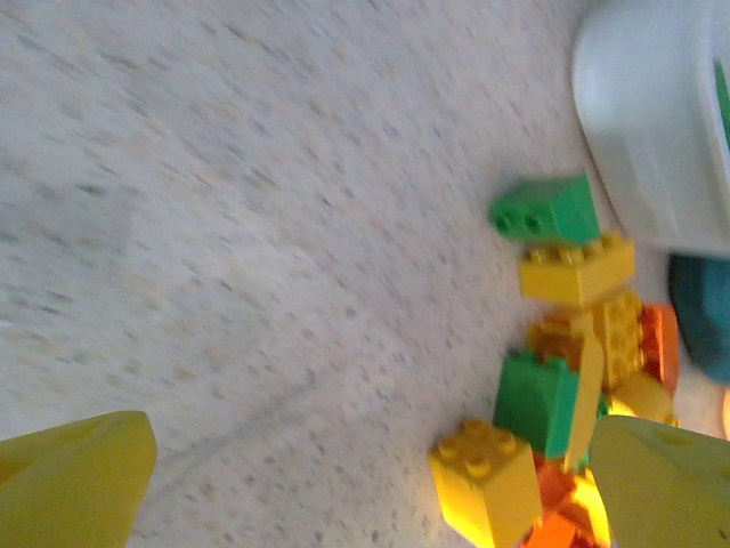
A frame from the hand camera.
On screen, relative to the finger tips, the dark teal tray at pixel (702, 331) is higher.
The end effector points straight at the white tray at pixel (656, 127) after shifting 12.5cm to the right and 4.2cm up.
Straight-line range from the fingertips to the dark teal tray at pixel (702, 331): 30.7cm.
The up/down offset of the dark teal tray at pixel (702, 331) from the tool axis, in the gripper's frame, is 9.8cm down.
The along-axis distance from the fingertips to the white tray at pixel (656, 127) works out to 13.8cm.
